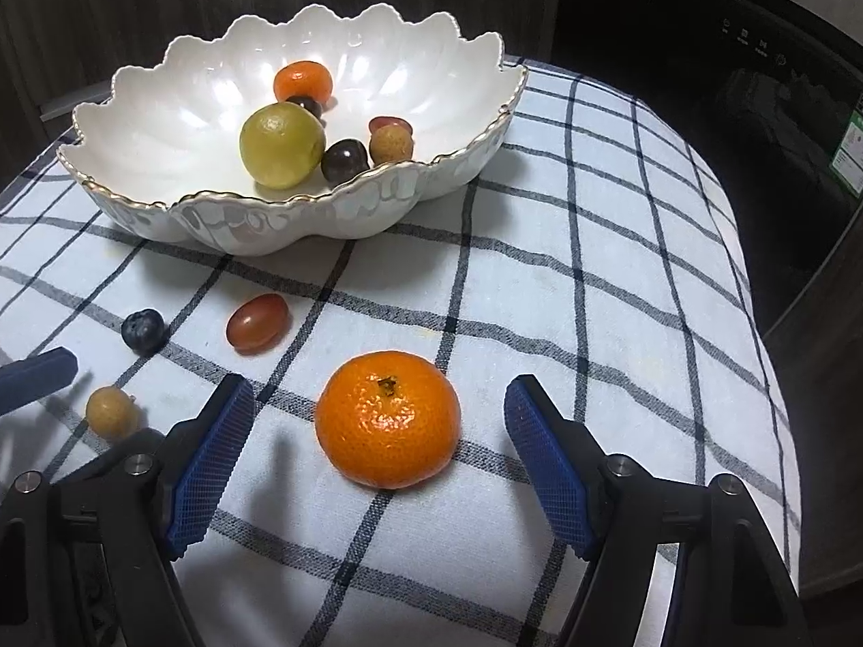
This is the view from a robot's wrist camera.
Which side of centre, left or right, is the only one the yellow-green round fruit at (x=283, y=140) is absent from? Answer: right
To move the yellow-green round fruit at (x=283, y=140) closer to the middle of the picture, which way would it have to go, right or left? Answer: right
